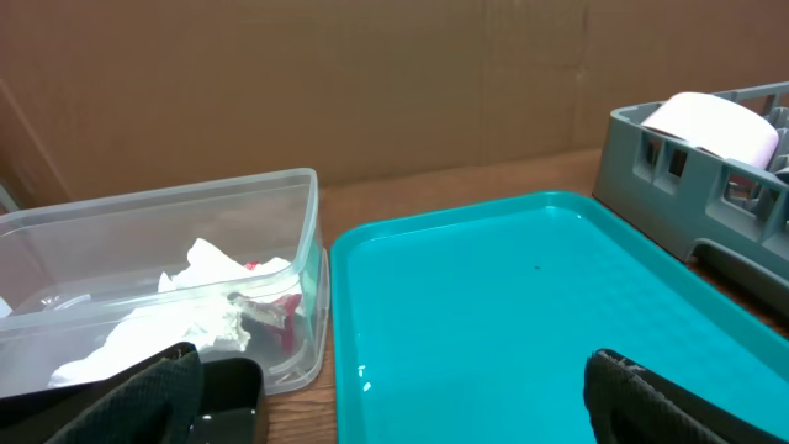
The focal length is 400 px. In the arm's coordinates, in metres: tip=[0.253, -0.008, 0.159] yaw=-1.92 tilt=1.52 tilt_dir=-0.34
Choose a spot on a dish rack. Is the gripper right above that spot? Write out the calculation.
Dish rack: pixel (705, 202)
Where the gripper would land: below the picture
Error right in the picture ≈ 0.259 m
Error up in the picture ≈ 0.243 m
Picture right, in the arm's axes = (cos(yaw), sin(yaw)) = (cos(-1.92), sin(-1.92)) = (-0.342, -0.940)
Picture up, in the arm's axes = (-sin(yaw), cos(yaw)) = (0.940, -0.342)
Move = error right * picture right + error up * picture up = 0.259 * (-0.342, -0.940) + 0.243 * (0.940, -0.342) = (0.140, -0.327) m
Goal = tip + move = (0.253, -0.008) + (0.140, -0.327) = (0.393, -0.335) m
Length of the move = sqrt(0.140^2 + (-0.327)^2) = 0.356 m
Lined up (within 0.02 m)? 0.356 >= 0.02, so no
